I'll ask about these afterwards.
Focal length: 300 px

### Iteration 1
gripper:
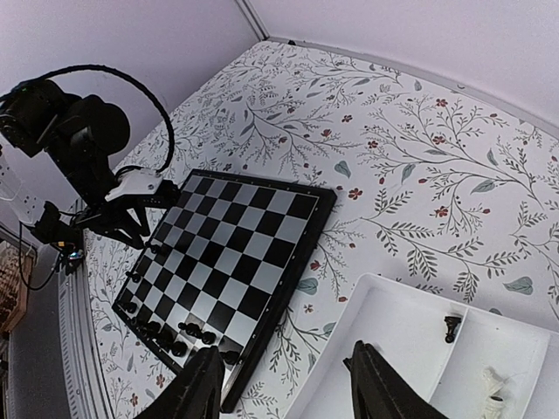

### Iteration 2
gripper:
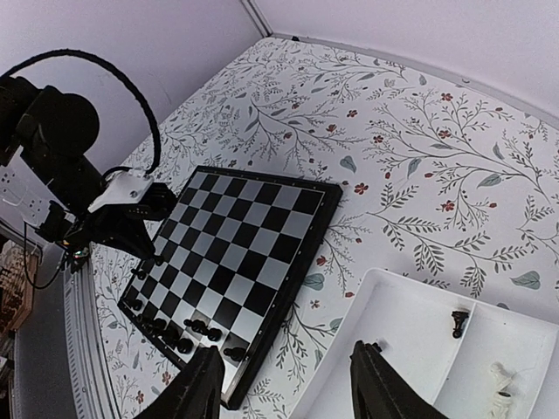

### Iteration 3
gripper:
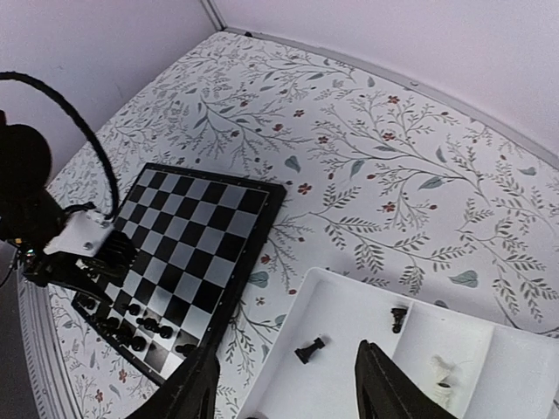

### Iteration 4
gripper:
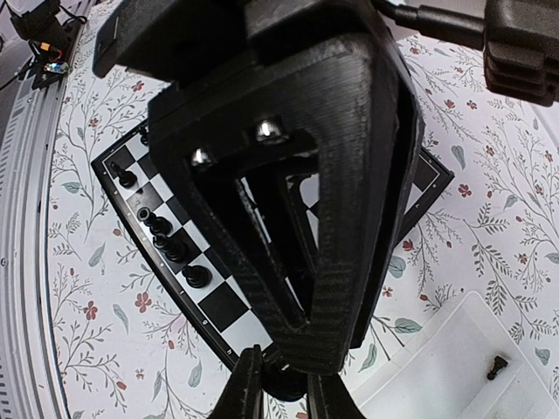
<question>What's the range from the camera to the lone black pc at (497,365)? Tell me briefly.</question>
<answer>The lone black pc at (497,365) sits about 207 mm away.</answer>
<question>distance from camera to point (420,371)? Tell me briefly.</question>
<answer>219 mm, roughly.</answer>
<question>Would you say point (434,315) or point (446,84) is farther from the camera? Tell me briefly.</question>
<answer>point (446,84)</answer>
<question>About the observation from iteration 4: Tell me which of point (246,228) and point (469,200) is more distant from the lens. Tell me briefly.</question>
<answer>That would be point (469,200).</answer>
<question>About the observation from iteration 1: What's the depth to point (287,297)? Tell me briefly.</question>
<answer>310 mm from the camera.</answer>
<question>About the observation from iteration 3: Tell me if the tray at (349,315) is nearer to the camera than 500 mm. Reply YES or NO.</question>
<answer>YES</answer>
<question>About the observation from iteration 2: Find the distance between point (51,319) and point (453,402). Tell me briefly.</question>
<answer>Close to 793 mm.</answer>
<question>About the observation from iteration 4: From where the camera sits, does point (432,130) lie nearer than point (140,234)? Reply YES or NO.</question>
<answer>NO</answer>
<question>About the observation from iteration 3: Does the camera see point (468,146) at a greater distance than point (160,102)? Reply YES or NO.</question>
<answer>NO</answer>
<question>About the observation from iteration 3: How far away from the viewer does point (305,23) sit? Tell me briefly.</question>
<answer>524 mm from the camera.</answer>
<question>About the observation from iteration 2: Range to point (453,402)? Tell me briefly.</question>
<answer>I'd estimate 184 mm.</answer>
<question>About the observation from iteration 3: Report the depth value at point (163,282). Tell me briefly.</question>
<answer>That's 348 mm.</answer>
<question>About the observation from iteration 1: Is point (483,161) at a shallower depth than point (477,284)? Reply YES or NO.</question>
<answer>NO</answer>
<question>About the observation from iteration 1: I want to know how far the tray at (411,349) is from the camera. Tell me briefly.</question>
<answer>About 231 mm from the camera.</answer>
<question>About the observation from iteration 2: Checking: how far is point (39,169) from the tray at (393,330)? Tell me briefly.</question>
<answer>It comes to 390 mm.</answer>
